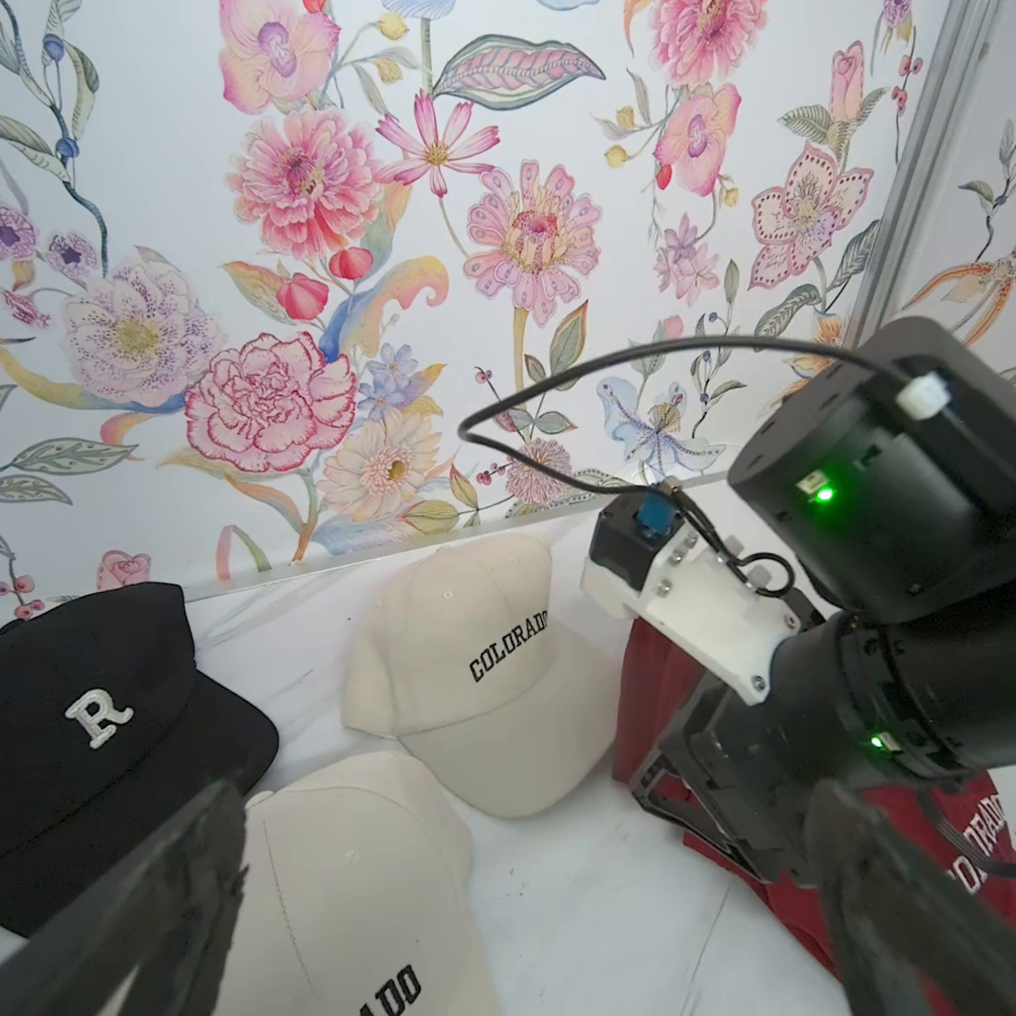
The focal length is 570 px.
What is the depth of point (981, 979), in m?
0.060
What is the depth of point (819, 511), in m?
0.157
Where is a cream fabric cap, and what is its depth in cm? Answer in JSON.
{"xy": [476, 681], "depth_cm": 42.3}
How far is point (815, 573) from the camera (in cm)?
17.2
